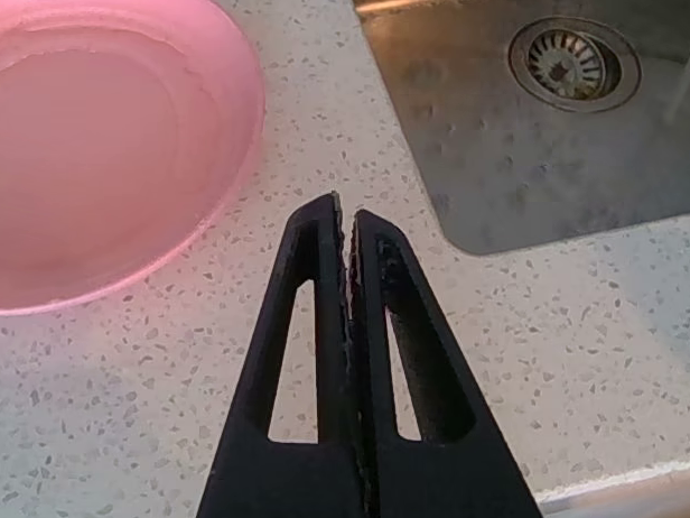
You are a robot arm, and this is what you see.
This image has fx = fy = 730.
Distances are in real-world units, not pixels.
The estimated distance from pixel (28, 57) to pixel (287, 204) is 17.3 cm.
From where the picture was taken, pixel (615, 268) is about 32.0 cm away.
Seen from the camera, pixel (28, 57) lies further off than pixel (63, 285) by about 7.8 cm.
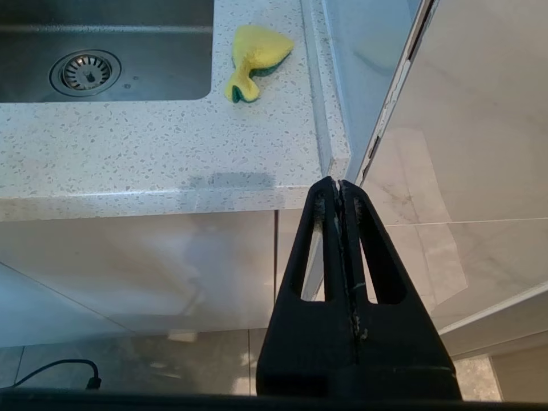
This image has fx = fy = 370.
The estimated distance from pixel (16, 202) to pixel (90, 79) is 44.5 cm.
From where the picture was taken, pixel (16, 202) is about 28.7 cm away.
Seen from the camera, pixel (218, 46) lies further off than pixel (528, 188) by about 11.2 cm.
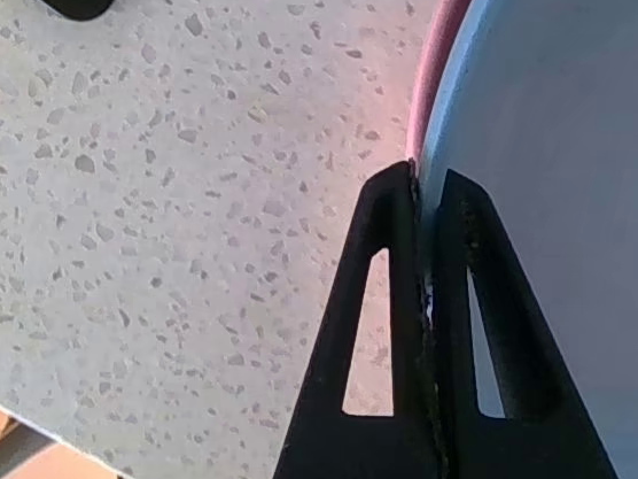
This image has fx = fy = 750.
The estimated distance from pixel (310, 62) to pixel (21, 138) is 7.2 cm.
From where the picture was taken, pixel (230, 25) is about 17.4 cm away.
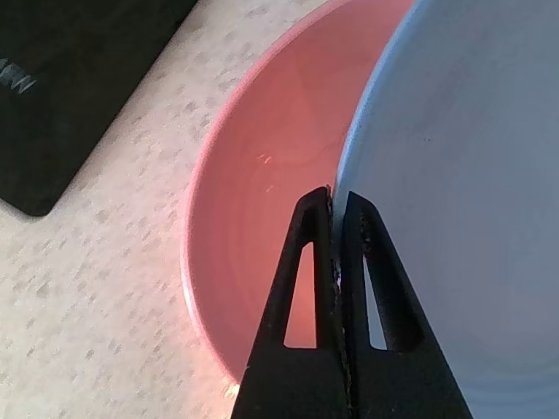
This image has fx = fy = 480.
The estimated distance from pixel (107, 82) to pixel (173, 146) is 3.3 cm.
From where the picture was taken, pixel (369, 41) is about 16.8 cm away.
